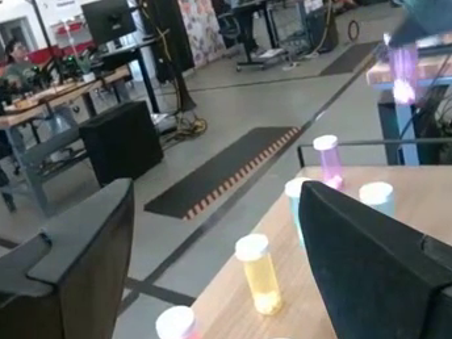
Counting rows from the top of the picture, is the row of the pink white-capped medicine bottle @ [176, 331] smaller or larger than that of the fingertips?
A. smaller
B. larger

B

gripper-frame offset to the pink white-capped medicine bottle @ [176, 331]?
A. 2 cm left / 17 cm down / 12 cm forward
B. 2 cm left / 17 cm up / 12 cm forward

A

